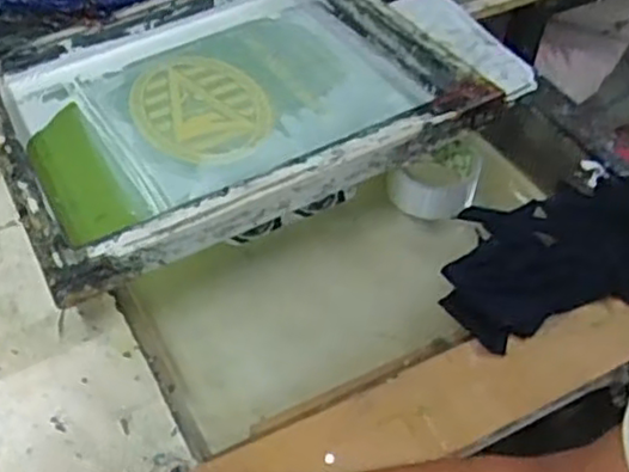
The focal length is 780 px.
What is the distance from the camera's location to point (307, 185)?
0.762 m

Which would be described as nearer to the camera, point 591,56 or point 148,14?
point 148,14

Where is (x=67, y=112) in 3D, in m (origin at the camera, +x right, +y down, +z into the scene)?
(-0.292, -0.146, 0.895)

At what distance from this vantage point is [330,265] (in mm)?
840

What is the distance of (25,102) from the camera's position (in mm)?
897

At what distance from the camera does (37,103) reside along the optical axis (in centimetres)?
89.6

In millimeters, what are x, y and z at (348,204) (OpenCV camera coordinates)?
(35, -34, 867)

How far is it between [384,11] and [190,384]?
1.661 feet

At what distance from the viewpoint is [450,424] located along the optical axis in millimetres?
703

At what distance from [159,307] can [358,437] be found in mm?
234

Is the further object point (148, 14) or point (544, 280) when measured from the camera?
point (148, 14)

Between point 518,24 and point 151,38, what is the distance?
0.585m

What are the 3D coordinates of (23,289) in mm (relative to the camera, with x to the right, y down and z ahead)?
(-293, 55, 761)

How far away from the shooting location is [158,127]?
0.864 meters

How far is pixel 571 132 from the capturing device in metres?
0.925

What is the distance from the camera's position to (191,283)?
80.8 centimetres

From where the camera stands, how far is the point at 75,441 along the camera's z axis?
67.2 cm

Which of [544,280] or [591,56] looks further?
[591,56]

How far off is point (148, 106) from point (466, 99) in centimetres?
34.9

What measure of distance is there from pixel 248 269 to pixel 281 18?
1.179ft

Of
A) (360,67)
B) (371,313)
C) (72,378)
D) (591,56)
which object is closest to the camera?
(72,378)

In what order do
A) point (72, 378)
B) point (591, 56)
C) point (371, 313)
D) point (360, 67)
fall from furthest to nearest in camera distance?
point (591, 56)
point (360, 67)
point (371, 313)
point (72, 378)

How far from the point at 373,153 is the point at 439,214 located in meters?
0.108
